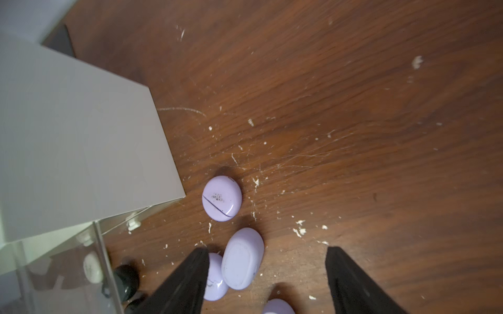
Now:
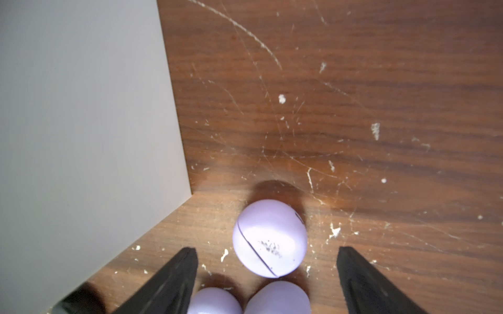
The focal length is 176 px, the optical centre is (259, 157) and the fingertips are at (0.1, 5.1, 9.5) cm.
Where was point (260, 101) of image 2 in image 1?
[202, 133]
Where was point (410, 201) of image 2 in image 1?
[281, 147]
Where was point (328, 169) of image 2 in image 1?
[239, 150]
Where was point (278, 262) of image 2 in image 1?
[224, 205]
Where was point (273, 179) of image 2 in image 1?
[218, 167]
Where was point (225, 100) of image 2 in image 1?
[189, 140]
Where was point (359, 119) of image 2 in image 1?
[242, 121]
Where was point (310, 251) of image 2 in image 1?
[250, 201]
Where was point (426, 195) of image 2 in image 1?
[287, 140]
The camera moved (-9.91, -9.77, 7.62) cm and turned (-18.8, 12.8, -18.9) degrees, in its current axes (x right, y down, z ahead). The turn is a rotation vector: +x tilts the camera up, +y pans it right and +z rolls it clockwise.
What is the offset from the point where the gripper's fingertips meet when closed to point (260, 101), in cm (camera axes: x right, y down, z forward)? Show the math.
Match in image 1: (202, 133)
Lens distortion: small
Corrected for the turn = (202, 133) rotated by (18.8, -12.8, 18.9) degrees = (168, 33)
Parallax in x = 168 - 260 = -92 px
Pixels from centre = 168 - 259 = -91 px
Depth = (focal length * move right - pixels from centre * move ahead) / parallax = (176 * (-9.91) - (-91) * 7.62) / (-92) = (-1744.16 - (-693.42)) / (-92) = -1050.74 / (-92) = 11.4 cm
Right of the camera: about 0.0 cm
Down from the camera: about -3.4 cm
Offset = (right, down, depth) - fingertips = (0.0, -3.4, 11.4) - (0.1, 5.1, 9.5) = (-0.1, -8.5, 1.9) cm
Between the fingers? no
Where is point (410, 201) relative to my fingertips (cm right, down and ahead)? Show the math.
Match in image 1: (281, 147)
Lens distortion: small
Corrected for the turn = (281, 147) rotated by (18.8, -12.8, 18.9) degrees = (254, 89)
Parallax in x = 254 - 410 = -156 px
Pixels from centre = 254 - 259 = -5 px
Depth = (focal length * move right - pixels from centre * move ahead) / parallax = (176 * (-9.91) - (-5) * 7.62) / (-156) = (-1744.16 - (-38.1)) / (-156) = -1706.06 / (-156) = 10.9 cm
Right of the camera: about 9.3 cm
Down from the camera: about 2.5 cm
Offset = (right, down, depth) - fingertips = (9.3, 2.5, 10.9) - (0.1, 5.1, 9.5) = (9.2, -2.6, 1.4) cm
Between the fingers? no
